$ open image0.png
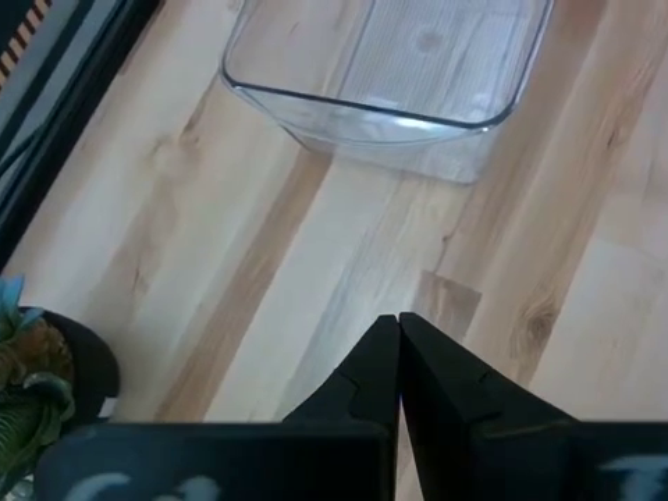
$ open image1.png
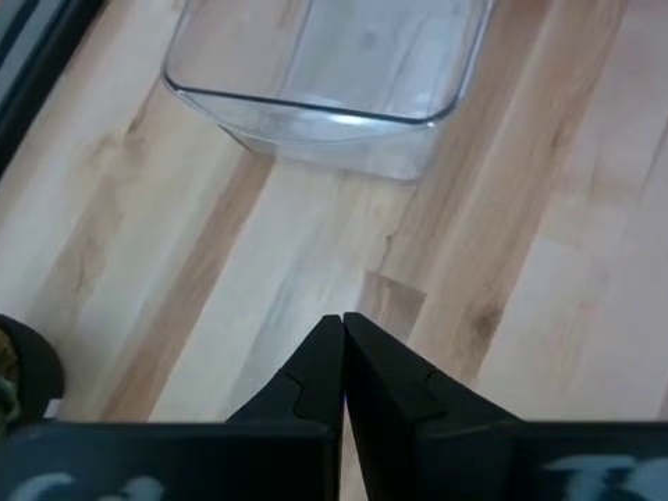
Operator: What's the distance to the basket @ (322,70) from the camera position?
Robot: About 33.5cm from the camera.
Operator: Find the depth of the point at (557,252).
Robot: That's 27.7cm.
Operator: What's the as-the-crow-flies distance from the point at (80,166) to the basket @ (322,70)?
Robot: approx 20.9cm
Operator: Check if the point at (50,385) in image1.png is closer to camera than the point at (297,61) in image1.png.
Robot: Yes
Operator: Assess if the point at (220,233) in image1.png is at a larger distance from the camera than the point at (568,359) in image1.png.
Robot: Yes
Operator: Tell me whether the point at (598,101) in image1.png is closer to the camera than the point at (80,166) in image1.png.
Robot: Yes
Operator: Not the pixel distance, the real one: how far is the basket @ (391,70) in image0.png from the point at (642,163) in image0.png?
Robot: Looks like 17.8cm.
